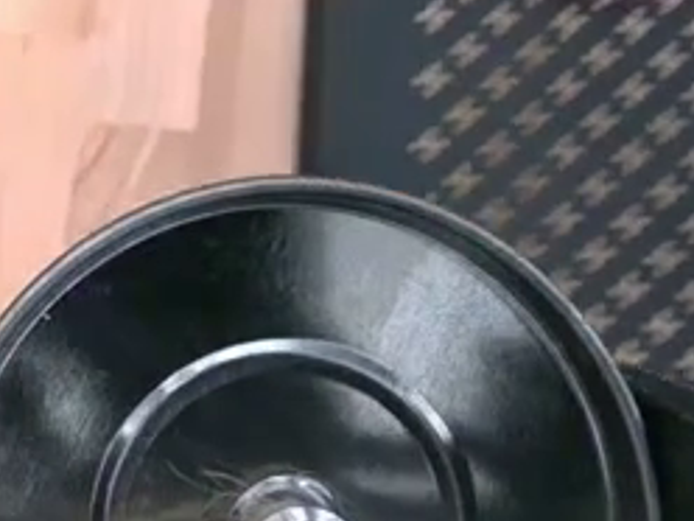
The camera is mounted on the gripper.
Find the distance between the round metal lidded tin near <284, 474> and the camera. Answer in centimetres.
About 9.9 centimetres.

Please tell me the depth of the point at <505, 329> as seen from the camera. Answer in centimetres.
About 10.6 centimetres.

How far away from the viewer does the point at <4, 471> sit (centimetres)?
About 9.3 centimetres.

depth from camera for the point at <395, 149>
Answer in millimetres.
About 229 millimetres.

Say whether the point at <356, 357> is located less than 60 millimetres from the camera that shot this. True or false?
False.

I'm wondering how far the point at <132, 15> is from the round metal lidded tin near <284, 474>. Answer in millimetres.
About 295 millimetres.

